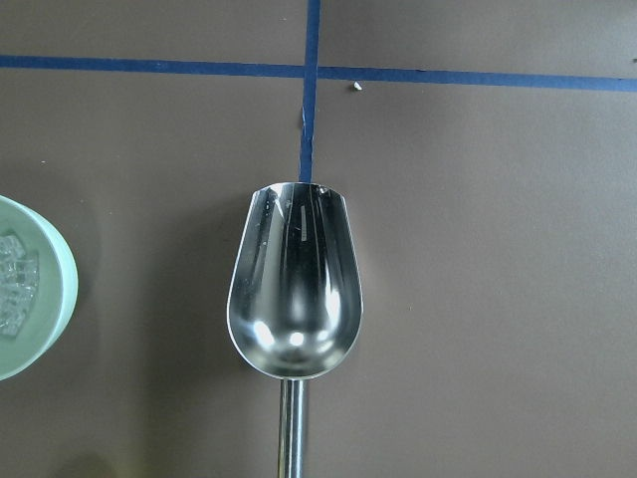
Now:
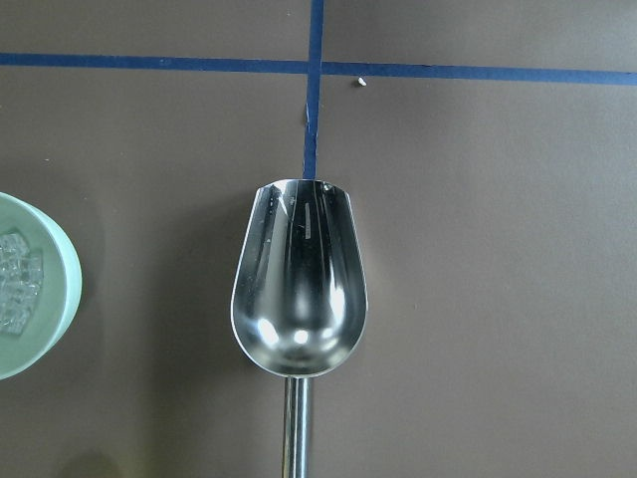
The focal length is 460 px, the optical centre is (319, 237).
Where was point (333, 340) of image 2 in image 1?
[329, 342]
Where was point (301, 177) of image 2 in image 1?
[297, 180]
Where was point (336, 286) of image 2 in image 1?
[332, 288]
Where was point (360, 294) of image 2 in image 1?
[356, 296]
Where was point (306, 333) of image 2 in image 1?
[301, 335]
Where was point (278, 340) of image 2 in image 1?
[273, 342]
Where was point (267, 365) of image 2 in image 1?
[263, 368]
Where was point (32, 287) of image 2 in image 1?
[28, 289]
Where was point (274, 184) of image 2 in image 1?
[270, 187]
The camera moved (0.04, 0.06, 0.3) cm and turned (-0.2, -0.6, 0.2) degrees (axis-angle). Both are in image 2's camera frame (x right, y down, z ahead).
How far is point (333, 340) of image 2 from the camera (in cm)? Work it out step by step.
Match in image 1: (329, 342)
Lens distortion: small
Without the rotation = (329, 342) rotated by (0.2, 0.6, -0.2) degrees = (334, 340)
Shift in x = 334 - 333 = 1 px, too small to triangulate
Depth ≈ 33.2 cm
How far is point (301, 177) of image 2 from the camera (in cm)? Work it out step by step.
Match in image 1: (297, 180)
Lens distortion: small
Without the rotation = (297, 180) rotated by (0.2, 0.6, -0.2) degrees = (302, 178)
Shift in x = 302 - 301 = 1 px, too small to triangulate
Depth ≈ 37.3 cm
